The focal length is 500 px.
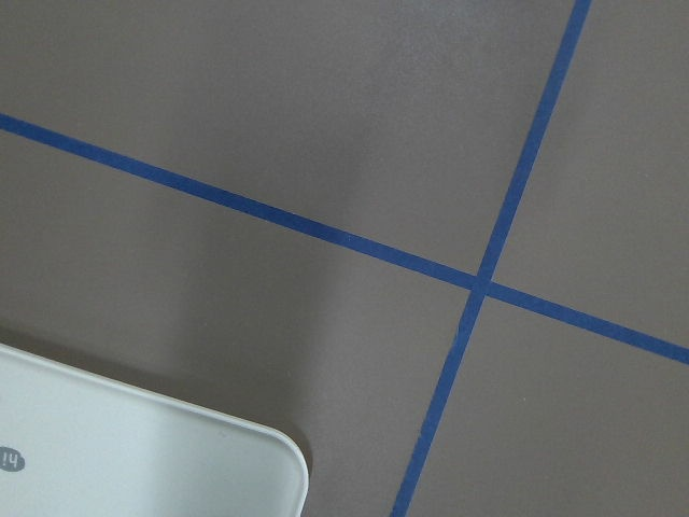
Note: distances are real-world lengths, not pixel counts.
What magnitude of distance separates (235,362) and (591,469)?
0.830 feet

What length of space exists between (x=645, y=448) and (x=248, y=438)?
0.885 feet

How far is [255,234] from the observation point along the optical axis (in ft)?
1.093

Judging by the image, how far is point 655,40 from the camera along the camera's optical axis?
0.323m

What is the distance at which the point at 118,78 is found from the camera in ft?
1.082

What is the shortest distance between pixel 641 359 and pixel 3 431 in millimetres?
436

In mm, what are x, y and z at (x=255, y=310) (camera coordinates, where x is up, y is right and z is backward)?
(-37, -60, -336)

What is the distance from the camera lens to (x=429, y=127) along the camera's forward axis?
12.92 inches

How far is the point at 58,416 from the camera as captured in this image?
0.338m

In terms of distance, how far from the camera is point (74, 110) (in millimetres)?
331

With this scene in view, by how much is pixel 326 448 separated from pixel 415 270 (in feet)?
0.444

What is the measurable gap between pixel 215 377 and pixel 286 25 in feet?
0.787

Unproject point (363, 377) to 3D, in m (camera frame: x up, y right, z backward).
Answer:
(-0.082, 0.013, -0.336)

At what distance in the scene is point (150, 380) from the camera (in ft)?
1.111

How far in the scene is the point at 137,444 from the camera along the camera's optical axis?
1.109ft

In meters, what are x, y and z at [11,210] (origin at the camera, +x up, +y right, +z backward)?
(0.031, -0.226, -0.335)

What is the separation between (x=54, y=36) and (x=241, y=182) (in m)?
0.158

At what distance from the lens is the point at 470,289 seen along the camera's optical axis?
33.3 centimetres
